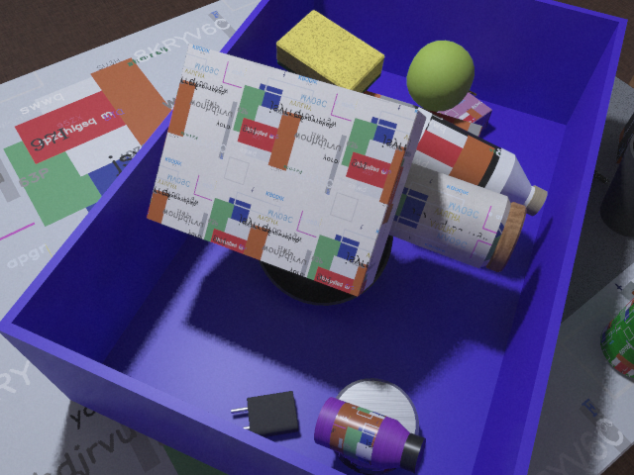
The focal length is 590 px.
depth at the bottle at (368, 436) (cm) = 49.0
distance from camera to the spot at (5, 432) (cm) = 57.5
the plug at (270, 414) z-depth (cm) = 56.8
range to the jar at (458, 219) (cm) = 53.1
